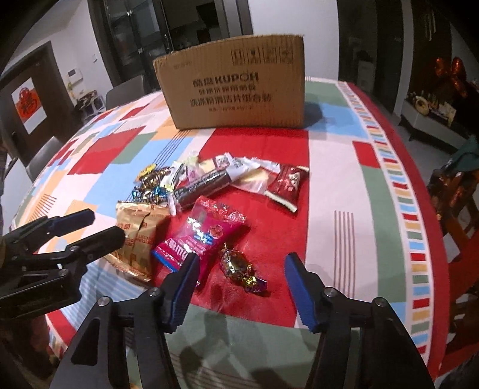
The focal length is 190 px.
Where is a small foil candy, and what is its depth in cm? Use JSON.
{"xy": [235, 266], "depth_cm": 13.1}
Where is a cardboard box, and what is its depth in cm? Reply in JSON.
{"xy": [248, 80], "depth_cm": 21.6}
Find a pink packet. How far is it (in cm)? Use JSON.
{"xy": [212, 222], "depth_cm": 15.9}
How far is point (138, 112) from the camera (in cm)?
49.7
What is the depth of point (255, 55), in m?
0.182
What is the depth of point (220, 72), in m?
0.212
